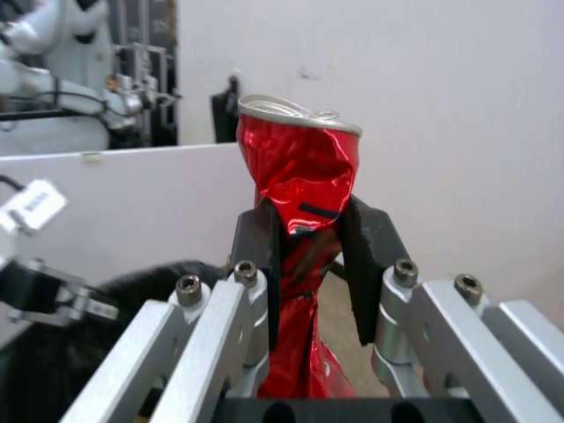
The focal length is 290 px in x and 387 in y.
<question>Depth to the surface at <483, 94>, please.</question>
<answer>about 87.4 centimeters</answer>
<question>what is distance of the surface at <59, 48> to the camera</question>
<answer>about 99.1 centimeters</answer>
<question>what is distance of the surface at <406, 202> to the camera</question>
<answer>about 107.5 centimeters</answer>
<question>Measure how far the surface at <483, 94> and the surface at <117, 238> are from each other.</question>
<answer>about 118.2 centimeters</answer>
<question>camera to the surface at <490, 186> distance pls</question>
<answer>about 88.7 centimeters</answer>
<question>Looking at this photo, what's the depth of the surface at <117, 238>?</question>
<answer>about 89.0 centimeters</answer>
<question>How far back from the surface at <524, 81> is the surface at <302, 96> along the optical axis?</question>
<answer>about 54.2 centimeters</answer>
